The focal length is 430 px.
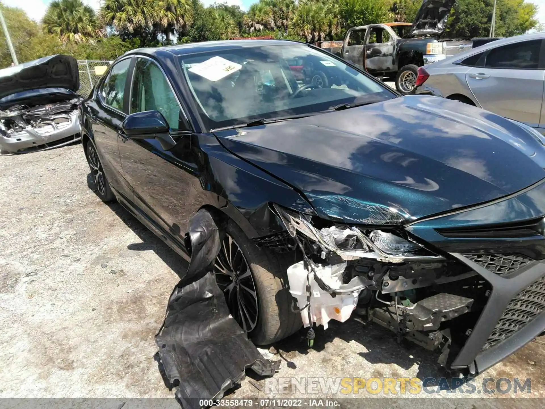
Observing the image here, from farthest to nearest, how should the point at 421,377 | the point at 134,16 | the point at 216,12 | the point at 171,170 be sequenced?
1. the point at 216,12
2. the point at 134,16
3. the point at 171,170
4. the point at 421,377

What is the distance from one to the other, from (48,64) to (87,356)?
24.6 feet

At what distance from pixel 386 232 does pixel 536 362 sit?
1.26 meters

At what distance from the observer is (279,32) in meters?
44.2

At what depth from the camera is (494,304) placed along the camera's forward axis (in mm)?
1784

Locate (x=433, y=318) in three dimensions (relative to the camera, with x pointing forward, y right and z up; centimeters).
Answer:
(187, 70, -50)

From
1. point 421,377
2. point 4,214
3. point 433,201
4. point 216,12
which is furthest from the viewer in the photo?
point 216,12

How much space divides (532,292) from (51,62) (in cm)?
906

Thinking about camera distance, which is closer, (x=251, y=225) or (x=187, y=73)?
(x=251, y=225)

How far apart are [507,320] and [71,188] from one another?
5768mm

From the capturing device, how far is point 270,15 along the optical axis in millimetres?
46594

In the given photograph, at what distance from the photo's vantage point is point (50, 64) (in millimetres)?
8383

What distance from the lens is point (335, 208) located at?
1.91 metres

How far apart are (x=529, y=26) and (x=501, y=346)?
7562 cm

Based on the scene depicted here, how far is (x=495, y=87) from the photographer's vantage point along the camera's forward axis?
19.0ft

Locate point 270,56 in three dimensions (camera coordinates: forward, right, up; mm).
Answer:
(3346, -14, 1156)

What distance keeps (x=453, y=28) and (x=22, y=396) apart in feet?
198

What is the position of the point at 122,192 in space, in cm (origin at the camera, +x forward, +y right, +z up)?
(414, -145, 11)

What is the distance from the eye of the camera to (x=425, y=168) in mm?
2027

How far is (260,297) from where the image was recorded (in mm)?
2258

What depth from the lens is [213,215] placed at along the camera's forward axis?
8.11ft

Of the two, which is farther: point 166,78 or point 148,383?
point 166,78
